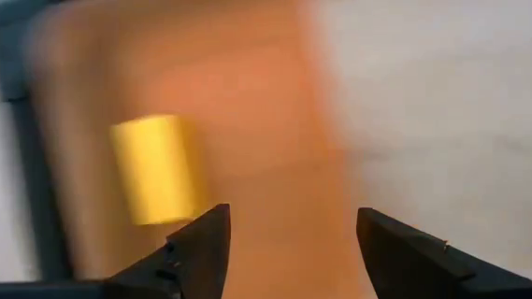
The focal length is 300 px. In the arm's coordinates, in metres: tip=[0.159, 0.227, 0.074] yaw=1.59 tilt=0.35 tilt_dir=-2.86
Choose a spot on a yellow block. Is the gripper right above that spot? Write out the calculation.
Yellow block: pixel (163, 186)
Spot straight below the gripper: (299, 199)
Offset right in the image ≈ -0.076 m
Offset up in the image ≈ 0.010 m
Image right, in the arm's axes = (cos(yaw), sin(yaw)) = (cos(1.59), sin(1.59)) = (-0.019, 1.000)
Image up, in the arm's axes = (-sin(yaw), cos(yaw)) = (-1.000, -0.019)
Move = offset right * image right + offset up * image up = -0.076 * (-0.019, 1.000) + 0.010 * (-1.000, -0.019) = (-0.009, -0.076) m
New position = tip + move = (0.159, 0.227) + (-0.009, -0.076) = (0.150, 0.151) m
Length of the move = sqrt((-0.009)^2 + (-0.076)^2) = 0.077 m
Lined up (within 0.02 m)? 0.077 >= 0.02, so no
